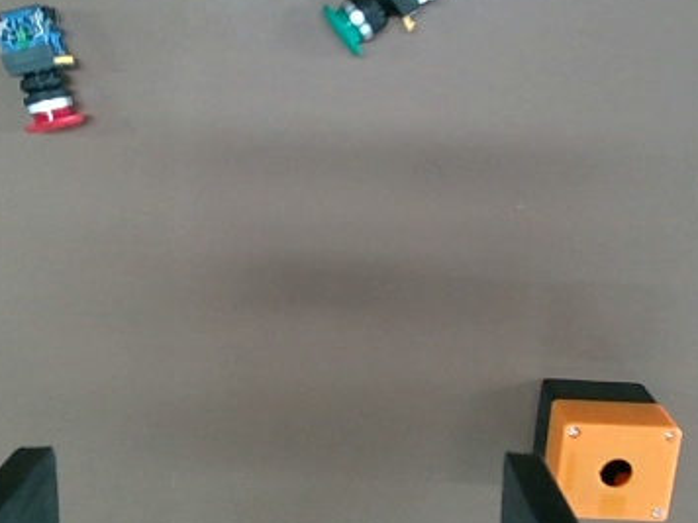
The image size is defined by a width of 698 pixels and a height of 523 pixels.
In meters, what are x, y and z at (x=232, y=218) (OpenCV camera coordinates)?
(-0.081, -0.031, 0.528)

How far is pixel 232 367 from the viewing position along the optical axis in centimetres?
56.4

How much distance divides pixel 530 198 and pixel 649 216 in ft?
0.28

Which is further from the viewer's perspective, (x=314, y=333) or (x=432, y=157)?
(x=314, y=333)

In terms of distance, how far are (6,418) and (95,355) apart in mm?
89

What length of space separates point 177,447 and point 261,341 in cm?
11.0

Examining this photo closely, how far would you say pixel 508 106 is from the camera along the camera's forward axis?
500 millimetres

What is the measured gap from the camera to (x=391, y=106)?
501 mm

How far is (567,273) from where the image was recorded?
1.763 feet

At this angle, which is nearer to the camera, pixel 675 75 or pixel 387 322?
pixel 675 75

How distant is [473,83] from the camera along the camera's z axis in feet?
1.62

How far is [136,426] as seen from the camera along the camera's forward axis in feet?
1.91

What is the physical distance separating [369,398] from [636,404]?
18.7 centimetres

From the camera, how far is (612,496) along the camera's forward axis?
1.728 feet

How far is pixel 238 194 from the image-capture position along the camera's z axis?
522 mm

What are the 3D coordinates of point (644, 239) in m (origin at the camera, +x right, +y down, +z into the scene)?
(0.204, -0.016, 0.529)

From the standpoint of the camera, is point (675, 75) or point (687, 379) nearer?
point (675, 75)

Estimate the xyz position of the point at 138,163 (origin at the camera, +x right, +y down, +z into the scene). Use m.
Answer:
(-0.145, -0.068, 0.516)

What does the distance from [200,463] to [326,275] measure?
7.10 inches

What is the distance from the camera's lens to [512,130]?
1.656 ft

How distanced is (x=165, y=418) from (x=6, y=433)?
0.407ft
